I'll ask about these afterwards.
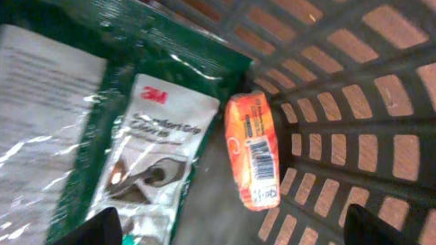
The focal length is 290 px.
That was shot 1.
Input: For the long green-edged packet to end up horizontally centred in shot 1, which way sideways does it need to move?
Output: right
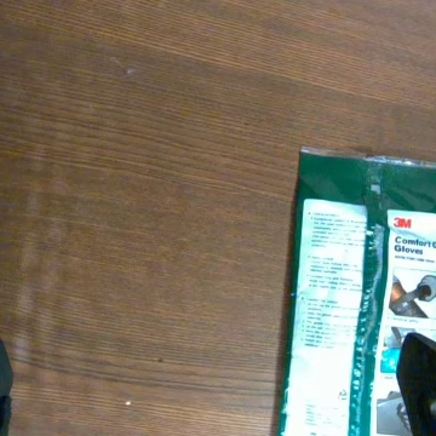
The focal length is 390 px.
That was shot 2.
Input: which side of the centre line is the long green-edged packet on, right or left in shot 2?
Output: right
